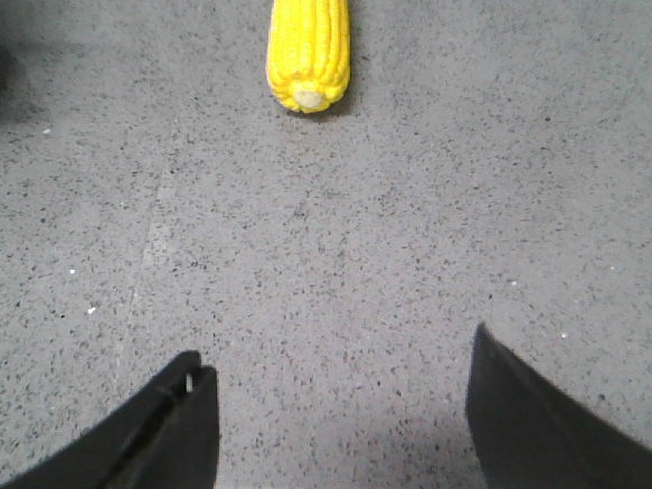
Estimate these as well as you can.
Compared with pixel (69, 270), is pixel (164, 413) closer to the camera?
Yes

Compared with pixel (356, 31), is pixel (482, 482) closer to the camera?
Yes

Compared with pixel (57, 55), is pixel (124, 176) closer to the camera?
Yes

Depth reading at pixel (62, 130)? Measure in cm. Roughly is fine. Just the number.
35

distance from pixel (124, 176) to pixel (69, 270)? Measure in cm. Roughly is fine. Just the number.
7

